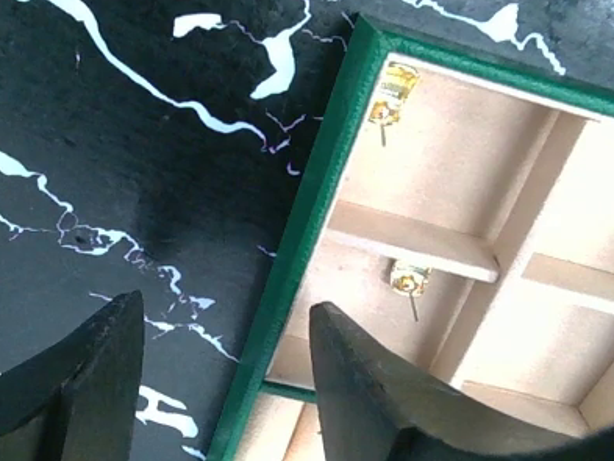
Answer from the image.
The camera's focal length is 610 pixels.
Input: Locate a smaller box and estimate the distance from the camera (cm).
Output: (322,211), 13.1 centimetres
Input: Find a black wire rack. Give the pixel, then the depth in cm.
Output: Not found.
